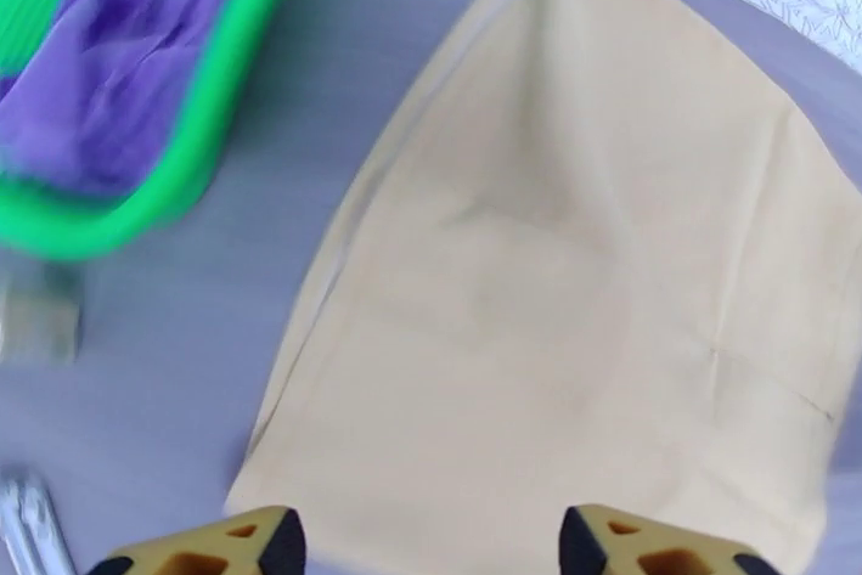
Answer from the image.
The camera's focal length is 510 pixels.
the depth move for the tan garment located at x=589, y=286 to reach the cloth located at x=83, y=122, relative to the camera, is closer
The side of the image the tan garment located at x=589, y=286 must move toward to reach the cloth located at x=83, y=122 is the left.
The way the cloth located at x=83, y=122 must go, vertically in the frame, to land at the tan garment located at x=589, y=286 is down.
